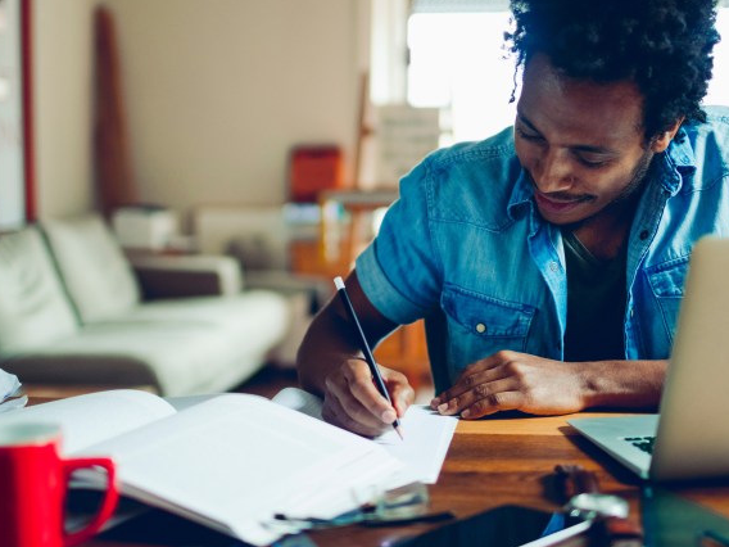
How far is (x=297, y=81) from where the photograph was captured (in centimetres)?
494

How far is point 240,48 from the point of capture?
16.3 ft

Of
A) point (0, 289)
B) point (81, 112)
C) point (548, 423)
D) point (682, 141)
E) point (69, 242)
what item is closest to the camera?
point (548, 423)

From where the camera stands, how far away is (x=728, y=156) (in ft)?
4.79

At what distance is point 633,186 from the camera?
144cm

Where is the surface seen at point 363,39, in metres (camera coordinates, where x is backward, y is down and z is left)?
(-4.84, -1.16, 0.00)

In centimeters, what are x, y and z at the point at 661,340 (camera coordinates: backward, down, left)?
(-145, 10, -44)

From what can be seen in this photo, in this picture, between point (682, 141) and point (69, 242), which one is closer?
point (682, 141)

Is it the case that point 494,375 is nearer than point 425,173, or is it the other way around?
point 494,375

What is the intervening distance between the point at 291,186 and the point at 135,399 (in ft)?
12.9

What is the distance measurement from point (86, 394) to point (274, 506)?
1.42ft

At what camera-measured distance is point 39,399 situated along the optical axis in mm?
1308

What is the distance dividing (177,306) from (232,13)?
1.66 m

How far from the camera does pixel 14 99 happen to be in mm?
4082

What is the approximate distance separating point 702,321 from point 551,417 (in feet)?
1.28

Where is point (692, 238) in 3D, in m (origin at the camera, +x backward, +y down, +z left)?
(-1.46, -0.05, -0.49)

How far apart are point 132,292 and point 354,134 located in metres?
1.37

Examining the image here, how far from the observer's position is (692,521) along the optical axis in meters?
0.78

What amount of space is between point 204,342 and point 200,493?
110 inches

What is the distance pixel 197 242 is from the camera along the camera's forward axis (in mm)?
5006

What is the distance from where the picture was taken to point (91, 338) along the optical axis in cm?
346

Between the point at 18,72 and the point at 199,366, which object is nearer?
the point at 199,366

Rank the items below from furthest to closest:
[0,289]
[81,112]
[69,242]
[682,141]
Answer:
1. [81,112]
2. [69,242]
3. [0,289]
4. [682,141]
